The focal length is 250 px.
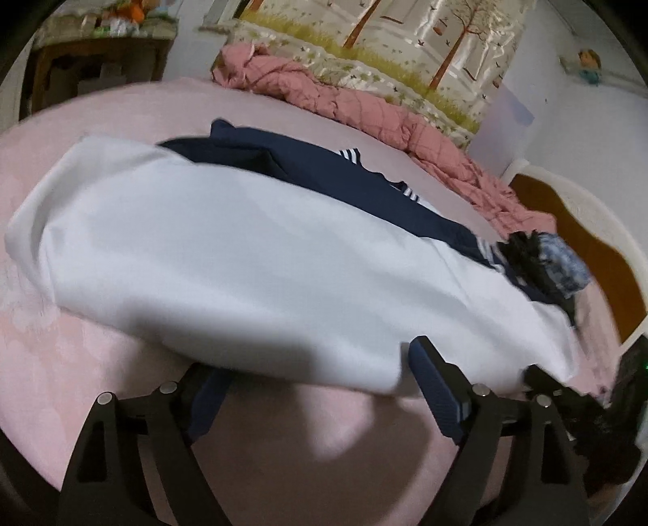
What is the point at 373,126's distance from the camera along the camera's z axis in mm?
937

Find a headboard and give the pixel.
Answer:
[587,243]

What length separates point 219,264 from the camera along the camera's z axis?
4.11 inches

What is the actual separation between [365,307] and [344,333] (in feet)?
0.079

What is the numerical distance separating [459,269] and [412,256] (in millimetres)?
70

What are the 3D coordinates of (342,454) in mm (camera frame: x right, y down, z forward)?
(9, 80, 86)

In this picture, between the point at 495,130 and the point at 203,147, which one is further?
the point at 495,130

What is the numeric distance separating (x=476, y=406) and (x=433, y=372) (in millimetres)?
24

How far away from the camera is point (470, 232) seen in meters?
0.393

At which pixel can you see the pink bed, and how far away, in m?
(324, 437), 0.090 m

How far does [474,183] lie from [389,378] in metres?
1.065

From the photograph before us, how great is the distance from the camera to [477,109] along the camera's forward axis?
3.416ft

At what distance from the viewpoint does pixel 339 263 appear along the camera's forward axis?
143mm

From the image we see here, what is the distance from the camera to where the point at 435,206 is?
54.7cm

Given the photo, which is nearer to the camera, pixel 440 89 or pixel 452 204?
pixel 452 204

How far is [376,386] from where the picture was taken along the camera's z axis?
10.9 cm

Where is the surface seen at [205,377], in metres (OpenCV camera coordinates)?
(-0.042, 0.038, 0.076)

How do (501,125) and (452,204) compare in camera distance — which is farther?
(501,125)

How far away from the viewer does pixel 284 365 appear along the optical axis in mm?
96
